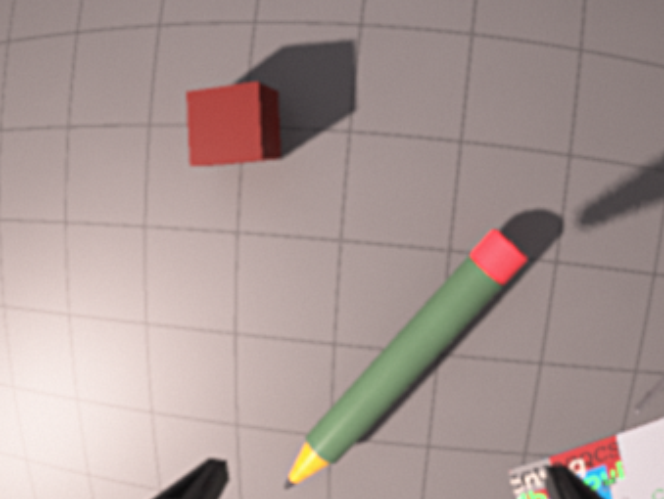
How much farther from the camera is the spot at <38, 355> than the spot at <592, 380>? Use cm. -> Approx. 4.4 centimeters.
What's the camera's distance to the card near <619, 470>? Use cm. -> Approx. 22.6 centimeters.
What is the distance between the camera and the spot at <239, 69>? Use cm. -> Approx. 23.0 centimeters.
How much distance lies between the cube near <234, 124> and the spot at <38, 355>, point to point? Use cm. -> Approx. 16.2 centimeters.
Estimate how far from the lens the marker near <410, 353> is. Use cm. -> Approx. 21.7 centimeters.
